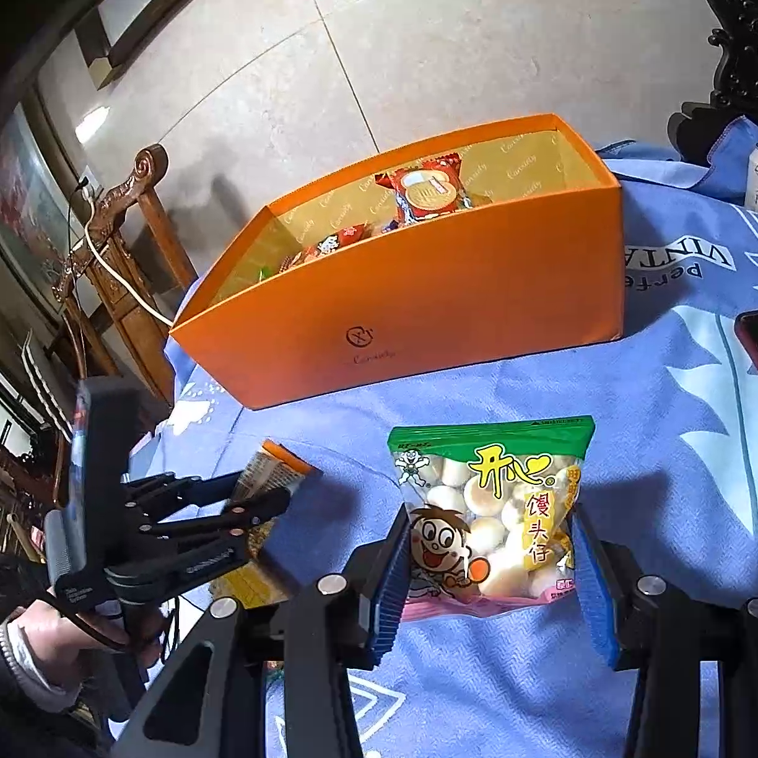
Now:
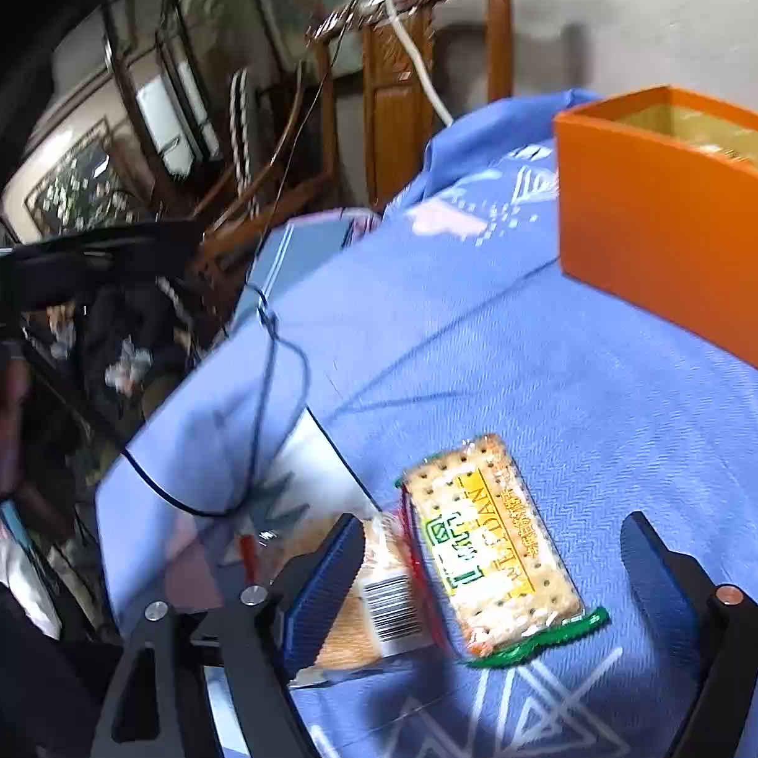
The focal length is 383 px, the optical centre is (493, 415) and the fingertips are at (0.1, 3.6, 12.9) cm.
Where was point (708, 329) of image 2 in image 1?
[330, 384]
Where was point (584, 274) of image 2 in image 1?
[258, 403]
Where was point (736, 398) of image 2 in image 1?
[365, 415]
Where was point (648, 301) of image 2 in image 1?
[294, 394]
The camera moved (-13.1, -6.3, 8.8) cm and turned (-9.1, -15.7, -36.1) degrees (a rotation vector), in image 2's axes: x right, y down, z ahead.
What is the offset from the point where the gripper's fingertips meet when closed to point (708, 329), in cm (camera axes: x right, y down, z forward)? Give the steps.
Same point in image 1: (330, 384)
Lens distortion: too large to triangulate
Depth ≈ 20.2 cm
Right of the camera ≈ 13.1 cm
Down from the camera ≈ -5.2 cm
From the fingertips = (right, down, depth) − fingertips = (13.1, -5.2, 20.2) − (0.1, 3.6, 12.9) = (13.0, -8.8, 7.3) cm
Between the fingers? no
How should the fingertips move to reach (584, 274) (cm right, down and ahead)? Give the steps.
Same point in image 1: (258, 403)
Lens distortion: too large to triangulate
Depth ≈ 24.0 cm
Right of the camera ≈ 6.1 cm
Down from the camera ≈ -9.5 cm
From the fingertips = (right, down, depth) − fingertips = (6.1, -9.5, 24.0) − (0.1, 3.6, 12.9) = (6.0, -13.1, 11.1) cm
Between the fingers? no
